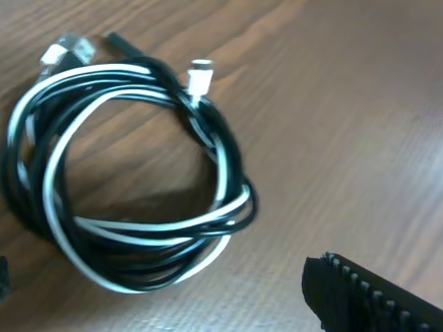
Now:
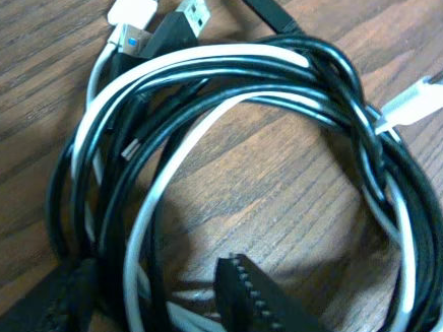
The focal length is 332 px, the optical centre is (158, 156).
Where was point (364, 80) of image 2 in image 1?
[216, 83]
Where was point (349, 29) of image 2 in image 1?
[205, 55]
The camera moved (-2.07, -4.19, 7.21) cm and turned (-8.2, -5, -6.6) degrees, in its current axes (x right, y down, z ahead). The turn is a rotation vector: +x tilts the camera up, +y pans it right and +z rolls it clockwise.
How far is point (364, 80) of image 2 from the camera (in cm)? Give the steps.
In image 1: (216, 83)
Lens distortion: small
Corrected for the turn = (216, 83) rotated by (8.2, 5, 6.6) degrees = (261, 39)
Parallax in x = 261 - 364 = -103 px
Pixels from centre = 261 - 158 = 103 px
Depth = (focal length × move right - pixels from centre × move ahead) / parallax = (332 × (-2.07) - 103 × 7.21) / (-103) = (-687.24 - 742.63) / (-103) = -1429.87 / (-103) = 13.9 cm
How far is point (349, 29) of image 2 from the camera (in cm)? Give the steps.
In image 1: (205, 55)
Lens distortion: small
Corrected for the turn = (205, 55) rotated by (8.2, 5, 6.6) degrees = (254, 6)
Parallax in x = 254 - 349 = -95 px
Pixels from centre = 254 - 158 = 96 px
Depth = (focal length × move right - pixels from centre × move ahead) / parallax = (332 × (-2.07) - 96 × 7.21) / (-95) = (-687.24 - 692.16) / (-95) = -1379.4 / (-95) = 14.5 cm
